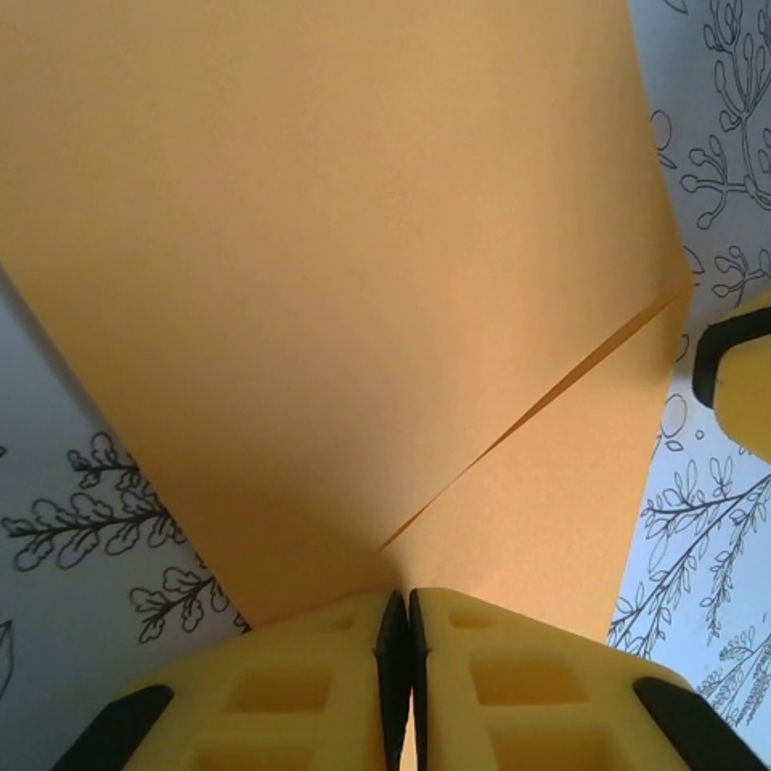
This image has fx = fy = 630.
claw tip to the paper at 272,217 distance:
6.0 cm
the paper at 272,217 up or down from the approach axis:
up
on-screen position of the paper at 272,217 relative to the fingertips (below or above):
above
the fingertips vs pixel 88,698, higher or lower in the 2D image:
higher
